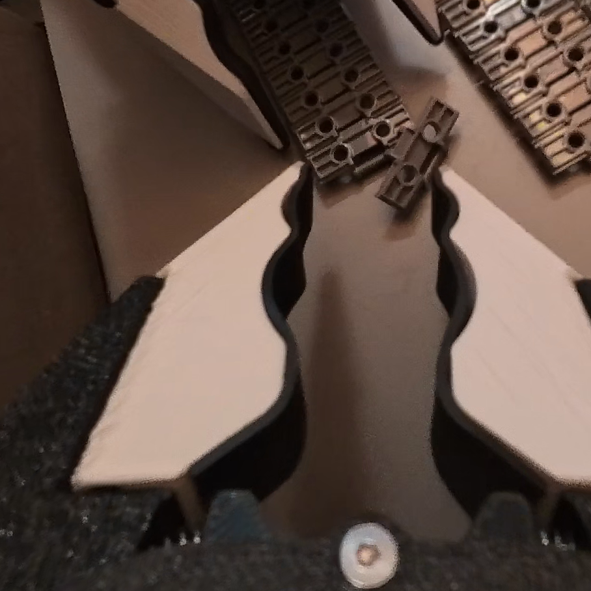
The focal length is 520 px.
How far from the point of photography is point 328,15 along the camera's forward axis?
179 millimetres

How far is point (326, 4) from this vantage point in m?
0.179

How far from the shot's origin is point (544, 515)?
0.213ft

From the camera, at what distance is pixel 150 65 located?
0.213 m

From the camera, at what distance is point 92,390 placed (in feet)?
0.268

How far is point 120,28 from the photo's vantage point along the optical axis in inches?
8.72

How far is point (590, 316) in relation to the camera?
8.0cm

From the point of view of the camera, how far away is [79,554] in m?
0.065
